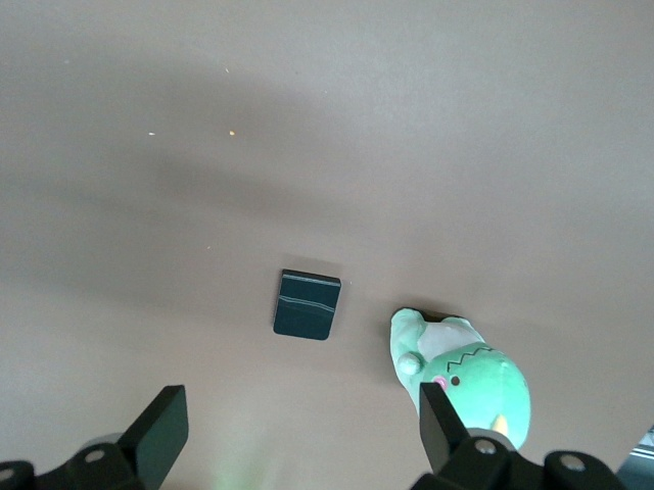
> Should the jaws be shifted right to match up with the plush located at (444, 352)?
Yes.
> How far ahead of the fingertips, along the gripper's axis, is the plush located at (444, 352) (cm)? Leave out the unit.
23.1
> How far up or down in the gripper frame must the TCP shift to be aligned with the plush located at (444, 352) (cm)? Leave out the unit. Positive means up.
-7.6
